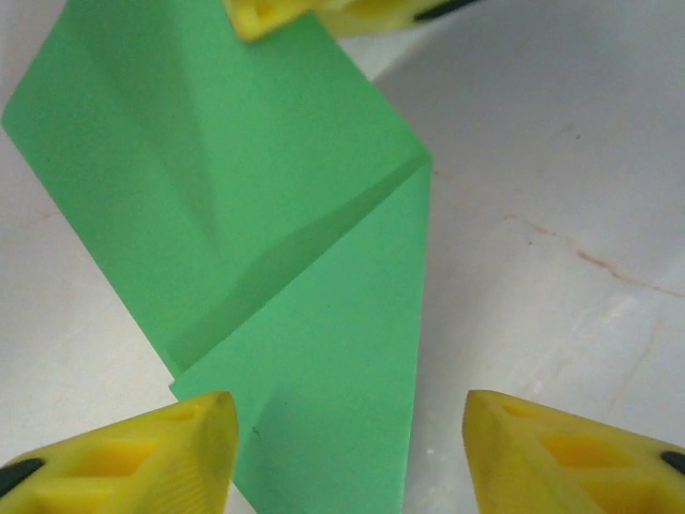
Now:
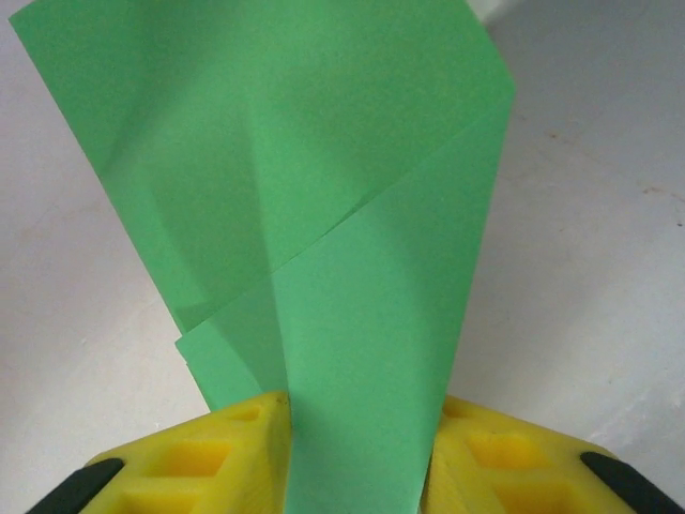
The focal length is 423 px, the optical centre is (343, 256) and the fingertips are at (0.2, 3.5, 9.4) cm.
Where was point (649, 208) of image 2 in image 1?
[508, 230]
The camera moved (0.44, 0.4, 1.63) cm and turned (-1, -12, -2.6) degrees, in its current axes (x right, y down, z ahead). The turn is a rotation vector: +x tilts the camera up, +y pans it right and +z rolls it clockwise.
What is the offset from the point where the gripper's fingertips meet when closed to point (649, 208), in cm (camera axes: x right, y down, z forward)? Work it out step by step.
In image 1: (508, 230)
Lens distortion: small
With the camera's turn undone = (508, 230) rotated by (1, 12, 2.6) degrees = (623, 230)
Shift in x = 623 − 649 = -26 px
Pixels from centre = 623 − 343 = 280 px
Depth = (focal length × move right − pixels from centre × move ahead) / shift = (423 × 0.44 − 280 × 1.63) / (-26) = (186.12 − 456.4) / (-26) = -270.28 / (-26) = 10.4 cm
Right of the camera = (x − centre x) × depth / focal length = (649 − 343) × 10.4 / 423 = 7.5 cm
Down from the camera = (y − centre y) × depth / focal length = (208 − 256) × 10.4 / 423 = -1.2 cm
From the fingertips = (right, down, depth) − fingertips = (7.5, -1.2, 10.4) − (0.2, 3.5, 9.4) = (7.3, -4.7, 1.0) cm
Is that point where the fingertips would close? no
